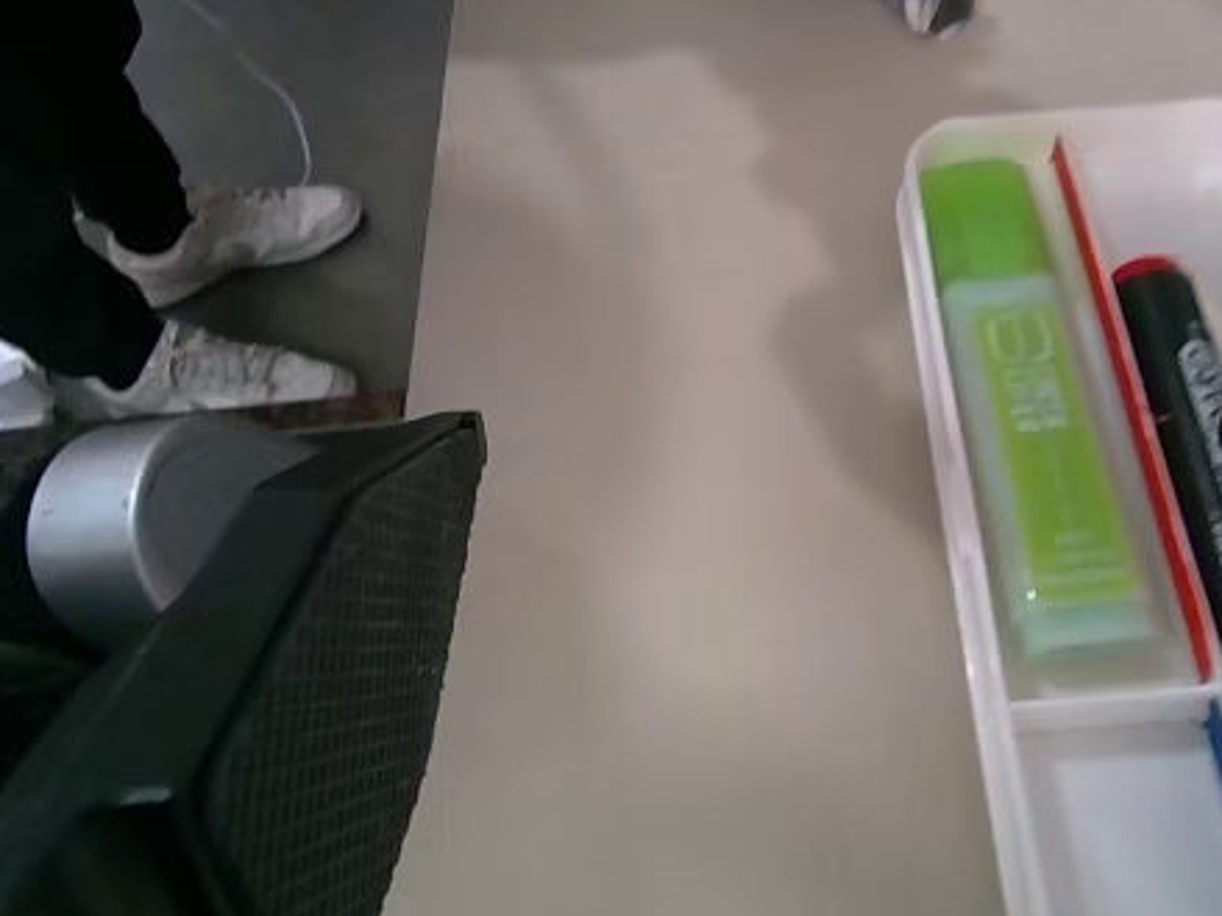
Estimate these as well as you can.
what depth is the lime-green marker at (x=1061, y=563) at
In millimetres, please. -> The range from the camera to the lime-green marker at (x=1061, y=563) is 194 mm.
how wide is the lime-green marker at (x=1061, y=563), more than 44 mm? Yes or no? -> no
